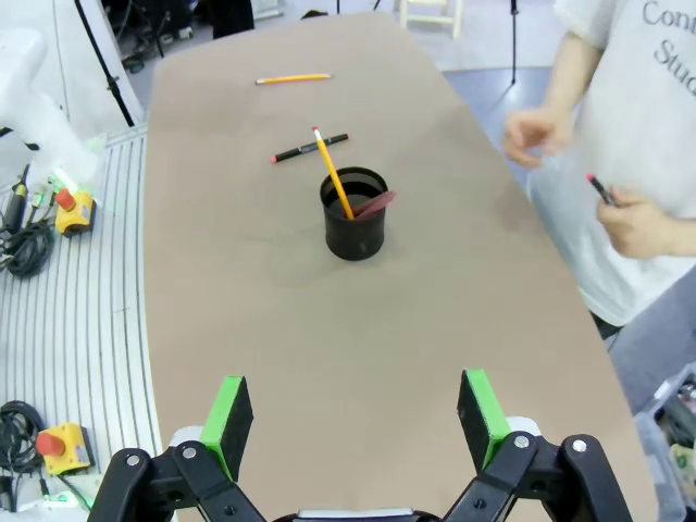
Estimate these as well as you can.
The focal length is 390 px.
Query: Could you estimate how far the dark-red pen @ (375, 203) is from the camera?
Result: 18.0 inches
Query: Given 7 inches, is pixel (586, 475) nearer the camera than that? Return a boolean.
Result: True
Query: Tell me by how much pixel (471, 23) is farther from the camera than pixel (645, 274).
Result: 79.0 inches
